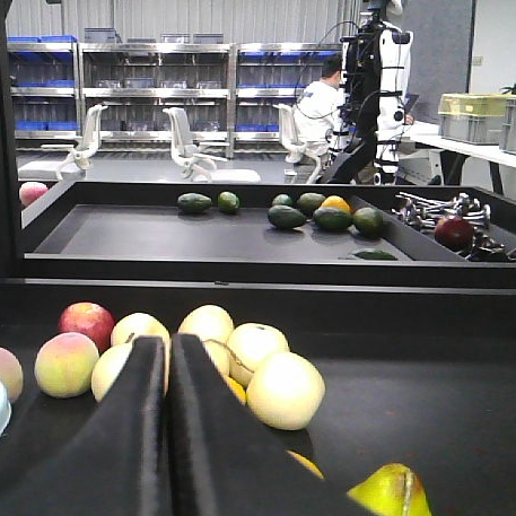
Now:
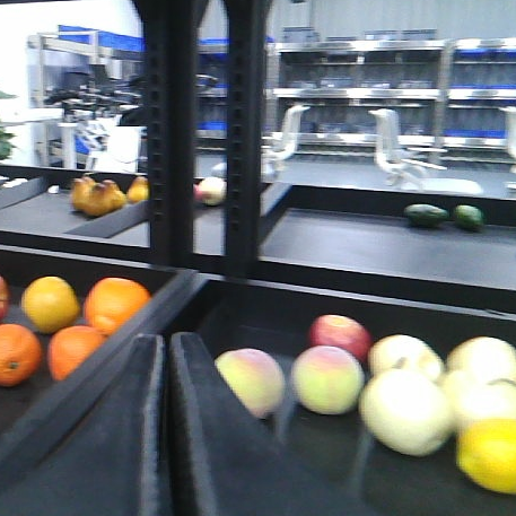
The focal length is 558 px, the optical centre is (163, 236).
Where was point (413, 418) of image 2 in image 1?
hidden
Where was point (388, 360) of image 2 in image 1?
[122, 338]
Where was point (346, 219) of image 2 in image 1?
[126, 212]
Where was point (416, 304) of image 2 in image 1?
[157, 284]
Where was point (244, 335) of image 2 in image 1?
[3, 334]
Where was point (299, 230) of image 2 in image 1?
[80, 226]
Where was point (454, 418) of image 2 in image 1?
hidden
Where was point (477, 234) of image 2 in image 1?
[234, 216]
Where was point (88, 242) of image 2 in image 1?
out of view
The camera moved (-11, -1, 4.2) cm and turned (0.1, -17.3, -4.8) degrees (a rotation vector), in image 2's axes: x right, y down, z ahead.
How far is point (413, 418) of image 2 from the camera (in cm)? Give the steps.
Same point in image 1: hidden, so can't triangulate
Depth ≈ 54.5 cm
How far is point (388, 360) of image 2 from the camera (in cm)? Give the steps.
Same point in image 1: (122, 338)
Lens distortion: small
Without the rotation = (122, 338) rotated by (-0.1, 17.3, 4.8) degrees = (284, 345)
Disparity in x = 284 - 388 = -104 px
Pixels from centre = 284 - 163 = 121 px
Depth = (focal length * move right - pixels from centre * move ahead) / disparity = (558 * (-11) - 121 * 4.2) / (-104) = (-6138 - 508.2) / (-104) = -6646.2 / (-104) = 63.9 cm
